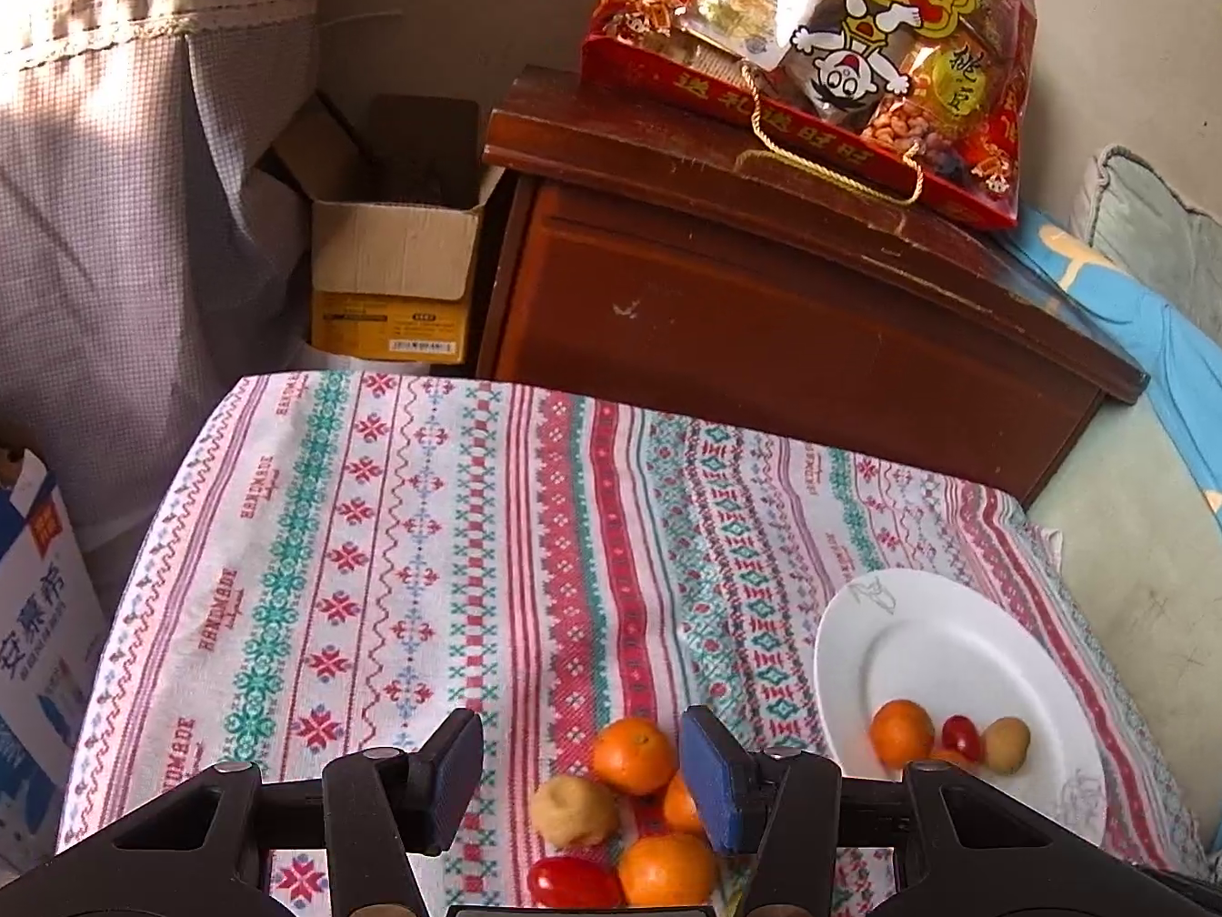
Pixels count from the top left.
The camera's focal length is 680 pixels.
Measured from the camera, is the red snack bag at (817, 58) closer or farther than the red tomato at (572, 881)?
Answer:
farther
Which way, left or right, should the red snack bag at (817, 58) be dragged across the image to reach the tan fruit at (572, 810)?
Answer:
left
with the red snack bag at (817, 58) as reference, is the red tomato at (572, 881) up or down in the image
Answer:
down
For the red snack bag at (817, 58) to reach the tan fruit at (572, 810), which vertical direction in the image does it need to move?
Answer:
down
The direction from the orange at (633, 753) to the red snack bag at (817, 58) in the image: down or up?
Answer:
up
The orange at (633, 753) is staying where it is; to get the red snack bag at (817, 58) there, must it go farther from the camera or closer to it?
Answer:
closer
